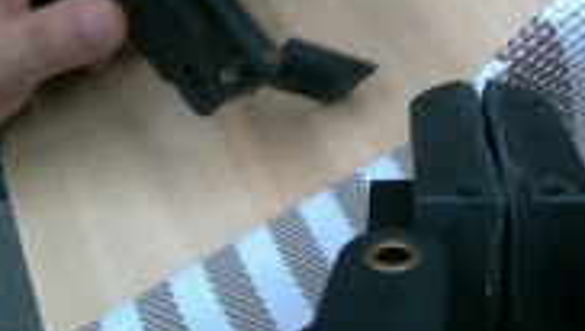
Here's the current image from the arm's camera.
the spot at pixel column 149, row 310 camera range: 23 centimetres
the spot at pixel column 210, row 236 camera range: 27 centimetres
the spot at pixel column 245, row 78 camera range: 24 centimetres
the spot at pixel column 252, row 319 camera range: 22 centimetres
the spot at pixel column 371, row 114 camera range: 28 centimetres
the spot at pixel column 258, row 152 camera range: 29 centimetres
